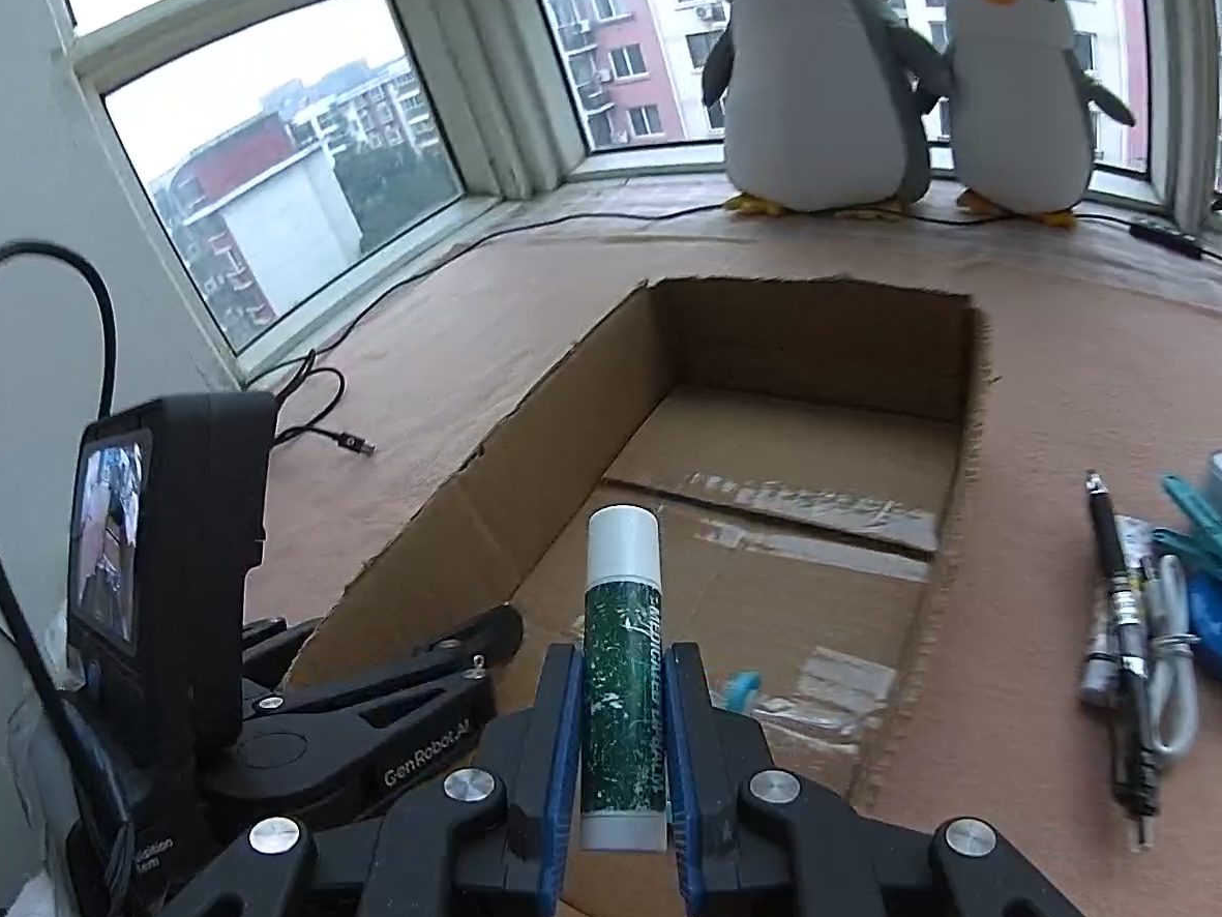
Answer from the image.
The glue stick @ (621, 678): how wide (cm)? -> Something like 1.4 cm.
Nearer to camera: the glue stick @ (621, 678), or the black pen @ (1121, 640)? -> The glue stick is closer.
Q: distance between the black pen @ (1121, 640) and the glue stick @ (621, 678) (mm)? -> They're about 167 mm apart.
